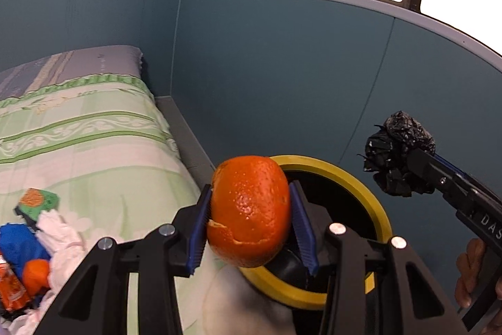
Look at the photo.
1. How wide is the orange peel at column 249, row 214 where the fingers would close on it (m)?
roughly 0.038 metres
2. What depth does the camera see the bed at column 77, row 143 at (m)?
I'd estimate 0.310 metres.
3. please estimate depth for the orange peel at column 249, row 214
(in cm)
8.9 centimetres from the camera.
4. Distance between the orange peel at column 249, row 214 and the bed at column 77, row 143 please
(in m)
That's roughly 0.399 metres.
